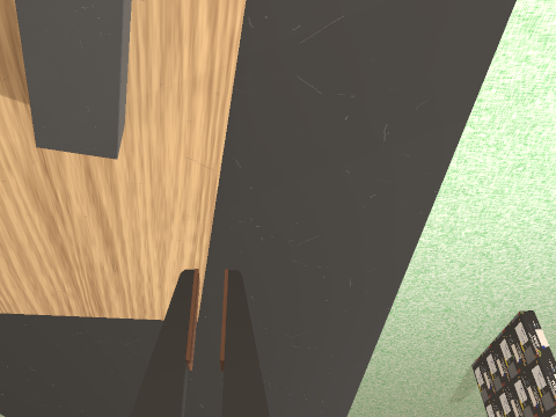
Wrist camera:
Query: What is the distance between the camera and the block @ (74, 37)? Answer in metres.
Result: About 0.177 metres
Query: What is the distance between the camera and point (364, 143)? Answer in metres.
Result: About 0.269 metres
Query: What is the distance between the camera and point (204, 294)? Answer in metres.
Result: About 0.402 metres
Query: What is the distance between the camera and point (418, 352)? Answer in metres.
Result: About 2.592 metres
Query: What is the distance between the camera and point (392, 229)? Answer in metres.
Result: About 0.340 metres
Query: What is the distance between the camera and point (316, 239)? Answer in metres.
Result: About 0.344 metres
